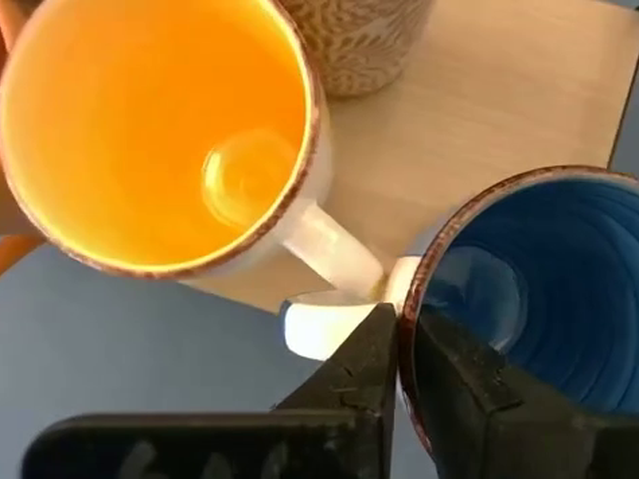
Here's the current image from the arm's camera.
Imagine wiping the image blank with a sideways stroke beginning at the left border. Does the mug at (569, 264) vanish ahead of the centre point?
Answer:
No.
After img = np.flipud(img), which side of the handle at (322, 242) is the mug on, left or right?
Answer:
Right.
